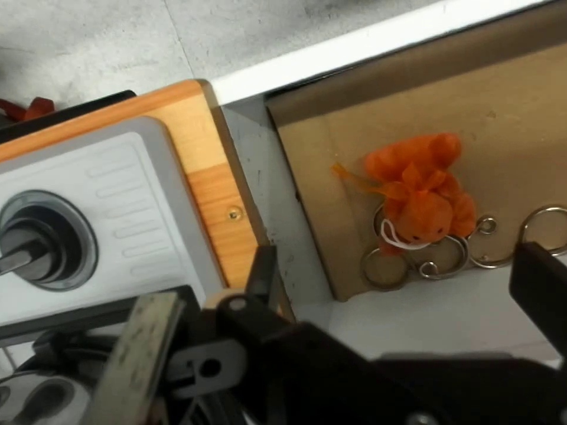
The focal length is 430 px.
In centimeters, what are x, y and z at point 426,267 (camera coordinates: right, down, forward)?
(9.7, 3.7, 28.6)

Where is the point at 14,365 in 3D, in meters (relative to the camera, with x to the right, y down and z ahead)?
(-0.138, 0.079, 0.236)

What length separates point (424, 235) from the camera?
253 mm

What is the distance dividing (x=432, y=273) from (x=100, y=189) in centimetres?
20.7

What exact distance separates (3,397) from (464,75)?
271mm

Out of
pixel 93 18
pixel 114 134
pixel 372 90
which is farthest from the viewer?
pixel 93 18

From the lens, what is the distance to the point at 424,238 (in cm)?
25.5

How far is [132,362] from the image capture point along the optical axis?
96mm

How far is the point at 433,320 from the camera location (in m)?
0.246

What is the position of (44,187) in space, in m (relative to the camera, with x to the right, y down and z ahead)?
(-0.106, -0.011, 0.204)

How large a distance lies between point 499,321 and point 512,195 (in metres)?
0.081

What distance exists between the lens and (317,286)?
27.8 cm

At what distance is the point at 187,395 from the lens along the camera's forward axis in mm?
113

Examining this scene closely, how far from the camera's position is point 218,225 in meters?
0.205

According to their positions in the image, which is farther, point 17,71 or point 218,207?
point 17,71

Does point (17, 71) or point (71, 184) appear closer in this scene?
point (71, 184)

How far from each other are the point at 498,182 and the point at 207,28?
25.50 inches

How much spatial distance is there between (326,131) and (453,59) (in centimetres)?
8.3

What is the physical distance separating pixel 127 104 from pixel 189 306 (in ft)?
0.312

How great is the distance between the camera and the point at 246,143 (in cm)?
22.2

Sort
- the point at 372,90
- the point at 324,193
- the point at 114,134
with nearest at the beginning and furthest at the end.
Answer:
1. the point at 114,134
2. the point at 372,90
3. the point at 324,193

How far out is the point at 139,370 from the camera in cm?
9.3

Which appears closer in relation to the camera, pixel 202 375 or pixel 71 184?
pixel 202 375
